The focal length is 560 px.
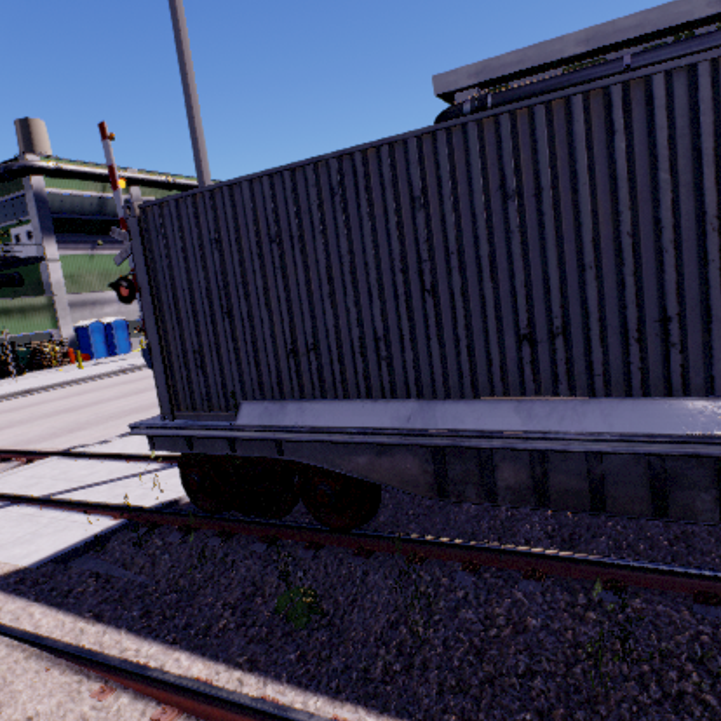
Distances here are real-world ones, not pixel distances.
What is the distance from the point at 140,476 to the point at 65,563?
2174mm

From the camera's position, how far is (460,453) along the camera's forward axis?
501cm

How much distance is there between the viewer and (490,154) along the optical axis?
14.7ft

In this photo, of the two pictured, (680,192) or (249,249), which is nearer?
(680,192)

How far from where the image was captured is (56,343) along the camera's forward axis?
1636 inches

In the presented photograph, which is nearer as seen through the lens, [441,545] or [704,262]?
[704,262]

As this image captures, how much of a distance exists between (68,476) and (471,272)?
934 centimetres

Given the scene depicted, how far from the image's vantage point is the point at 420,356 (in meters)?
5.17

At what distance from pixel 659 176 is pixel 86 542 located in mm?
7299

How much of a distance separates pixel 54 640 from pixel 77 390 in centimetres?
2371

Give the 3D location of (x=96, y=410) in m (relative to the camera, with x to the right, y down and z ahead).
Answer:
(-9.06, 1.69, 20.11)

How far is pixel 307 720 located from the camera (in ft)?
11.5

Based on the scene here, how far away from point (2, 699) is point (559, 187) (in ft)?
19.2

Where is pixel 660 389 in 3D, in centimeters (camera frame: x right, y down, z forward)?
(231, 22, 411)

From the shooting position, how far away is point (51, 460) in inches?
485

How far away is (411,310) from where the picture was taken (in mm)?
5127

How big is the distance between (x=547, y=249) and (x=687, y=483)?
2.07 m

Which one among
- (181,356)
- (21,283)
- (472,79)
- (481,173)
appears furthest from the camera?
(21,283)

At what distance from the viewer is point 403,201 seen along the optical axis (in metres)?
4.98

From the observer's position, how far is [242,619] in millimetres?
5268

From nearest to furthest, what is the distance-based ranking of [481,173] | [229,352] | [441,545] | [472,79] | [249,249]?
[481,173] → [441,545] → [249,249] → [229,352] → [472,79]

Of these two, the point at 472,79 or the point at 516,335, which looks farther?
the point at 472,79

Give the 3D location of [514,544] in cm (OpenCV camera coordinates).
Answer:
(162, 190, 572)
